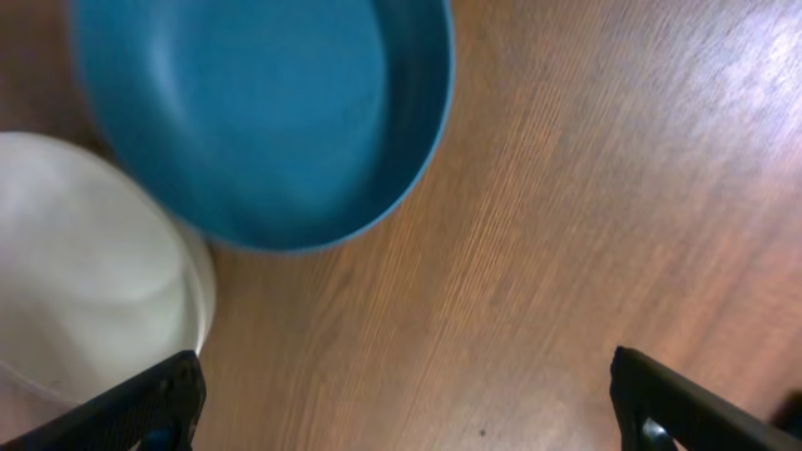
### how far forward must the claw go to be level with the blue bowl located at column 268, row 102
Around 7.5 inches to go.

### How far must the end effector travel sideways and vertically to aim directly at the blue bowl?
You'd go 3.2 inches to the left and 1.4 inches up.

